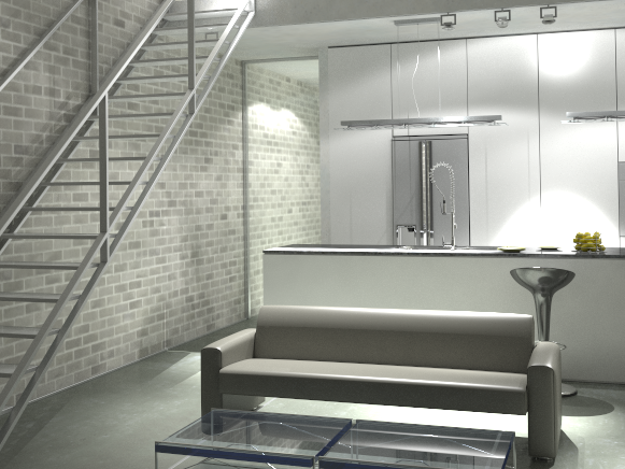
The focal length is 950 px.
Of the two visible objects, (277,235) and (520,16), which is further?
(277,235)

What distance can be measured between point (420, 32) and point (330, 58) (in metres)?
1.12

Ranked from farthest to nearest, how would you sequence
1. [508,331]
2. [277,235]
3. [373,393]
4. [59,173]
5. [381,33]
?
[277,235] → [381,33] → [59,173] → [508,331] → [373,393]

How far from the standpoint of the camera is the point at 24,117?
6.62 metres

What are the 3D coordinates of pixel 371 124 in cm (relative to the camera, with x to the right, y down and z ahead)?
(53, -99, 863)

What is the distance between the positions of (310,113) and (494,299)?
12.5ft

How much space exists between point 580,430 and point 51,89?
4329mm

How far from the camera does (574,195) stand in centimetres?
941

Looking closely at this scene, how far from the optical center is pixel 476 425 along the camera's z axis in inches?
247

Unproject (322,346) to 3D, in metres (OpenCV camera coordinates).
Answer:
(0.06, 0.73, 6.37)

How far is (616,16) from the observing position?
28.4 ft

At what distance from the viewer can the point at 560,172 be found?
30.9ft

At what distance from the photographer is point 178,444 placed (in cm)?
473

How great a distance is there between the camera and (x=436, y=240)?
975cm

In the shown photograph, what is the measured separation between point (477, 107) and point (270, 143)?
248 centimetres

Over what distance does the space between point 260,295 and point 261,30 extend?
339 cm

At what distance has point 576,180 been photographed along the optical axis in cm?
940

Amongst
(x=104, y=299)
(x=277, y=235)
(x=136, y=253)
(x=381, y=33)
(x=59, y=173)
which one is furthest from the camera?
(x=277, y=235)

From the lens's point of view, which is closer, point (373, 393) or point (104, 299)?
point (373, 393)

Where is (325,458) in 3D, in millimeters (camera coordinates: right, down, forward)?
(54, 1034, 4524)

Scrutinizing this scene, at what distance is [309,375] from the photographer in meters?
5.73

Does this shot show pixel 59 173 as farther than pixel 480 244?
No

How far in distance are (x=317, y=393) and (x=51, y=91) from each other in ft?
10.1
